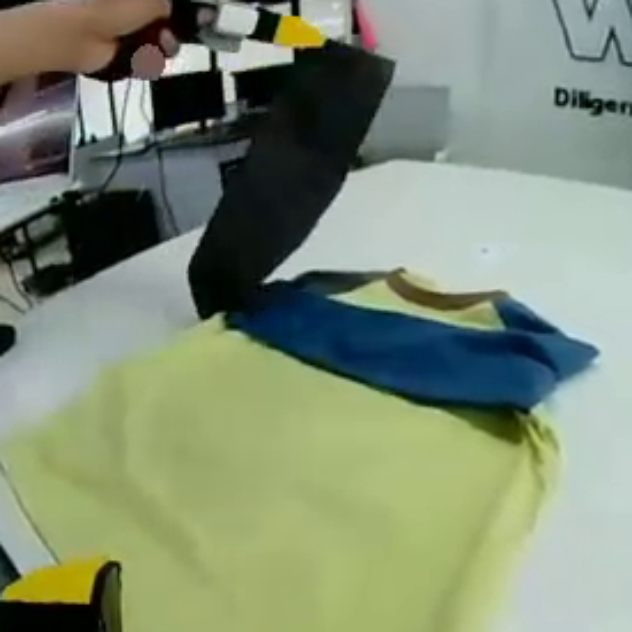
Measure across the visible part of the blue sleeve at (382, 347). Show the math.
Actual size ≈ 28.9 cm
Edge pixels: (254, 338), (589, 362)
Apparent size = √((589 − 254)² + (362 − 338)²) = 336 px
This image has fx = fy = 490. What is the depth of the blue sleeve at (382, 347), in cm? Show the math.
Depth = focal length × actual size ÷ apparent size = 490 × 28.9 ÷ 336 = 42.1 cm
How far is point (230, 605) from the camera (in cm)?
21.0
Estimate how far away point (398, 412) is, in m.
0.338
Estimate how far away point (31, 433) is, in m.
0.319
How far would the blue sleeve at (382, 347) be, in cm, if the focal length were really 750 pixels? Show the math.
Depth = focal length × actual size ÷ apparent size = 750 × 28.9 ÷ 336 = 64.5 cm
